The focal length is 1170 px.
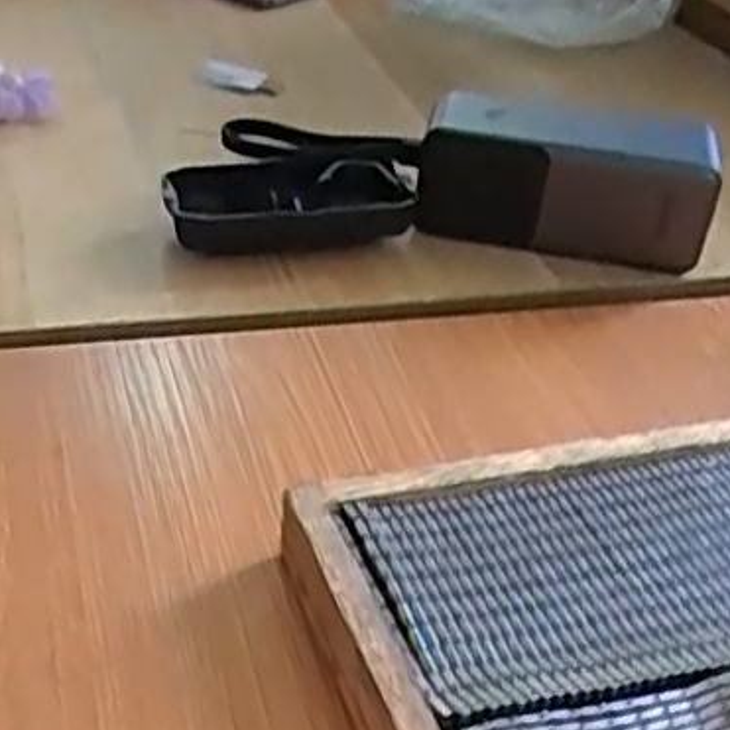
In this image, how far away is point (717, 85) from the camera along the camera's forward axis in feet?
2.526

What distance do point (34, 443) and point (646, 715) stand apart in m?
0.224

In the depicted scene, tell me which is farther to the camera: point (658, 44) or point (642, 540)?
point (658, 44)

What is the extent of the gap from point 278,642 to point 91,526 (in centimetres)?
7.7

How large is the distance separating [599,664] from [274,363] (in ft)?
0.639

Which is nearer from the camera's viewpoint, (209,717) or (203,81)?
(209,717)

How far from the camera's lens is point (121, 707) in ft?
1.059

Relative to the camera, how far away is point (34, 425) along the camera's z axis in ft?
1.373

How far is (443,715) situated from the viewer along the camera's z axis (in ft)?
0.993

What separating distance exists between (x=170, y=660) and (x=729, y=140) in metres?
0.489

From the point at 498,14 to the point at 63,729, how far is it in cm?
64.2

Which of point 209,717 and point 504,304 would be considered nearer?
point 209,717

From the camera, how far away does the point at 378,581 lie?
1.110 feet

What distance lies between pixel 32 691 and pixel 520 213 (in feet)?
1.032

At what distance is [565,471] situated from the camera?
0.390m

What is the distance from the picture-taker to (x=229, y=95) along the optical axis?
68.1 centimetres

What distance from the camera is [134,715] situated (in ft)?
1.052

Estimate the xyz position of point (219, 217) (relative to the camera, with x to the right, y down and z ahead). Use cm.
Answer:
(-6.3, -6.4, 50.3)

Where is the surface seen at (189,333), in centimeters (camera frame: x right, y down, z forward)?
(-7.1, -1.3, 47.3)

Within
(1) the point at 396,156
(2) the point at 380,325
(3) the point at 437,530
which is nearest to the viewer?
(3) the point at 437,530

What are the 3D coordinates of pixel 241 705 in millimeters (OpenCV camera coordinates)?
(-35, 96, 329)

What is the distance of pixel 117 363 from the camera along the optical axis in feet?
1.493

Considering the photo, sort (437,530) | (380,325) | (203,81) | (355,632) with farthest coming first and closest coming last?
(203,81) → (380,325) → (437,530) → (355,632)
